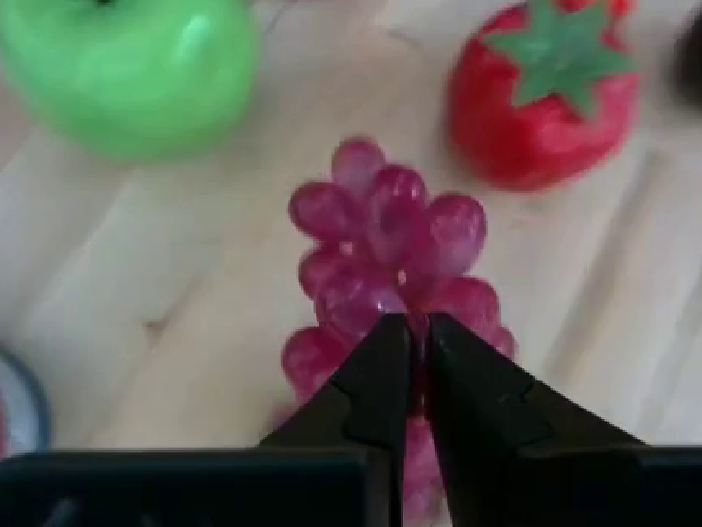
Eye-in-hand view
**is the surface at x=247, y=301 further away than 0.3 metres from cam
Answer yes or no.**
no

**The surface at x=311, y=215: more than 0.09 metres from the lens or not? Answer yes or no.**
yes

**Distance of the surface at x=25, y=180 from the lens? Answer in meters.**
0.211

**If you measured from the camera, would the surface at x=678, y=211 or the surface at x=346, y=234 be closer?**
surface at x=346, y=234

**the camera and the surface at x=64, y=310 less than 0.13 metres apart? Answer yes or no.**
no

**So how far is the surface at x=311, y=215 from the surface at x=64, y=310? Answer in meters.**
0.116

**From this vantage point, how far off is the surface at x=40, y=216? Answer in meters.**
0.209

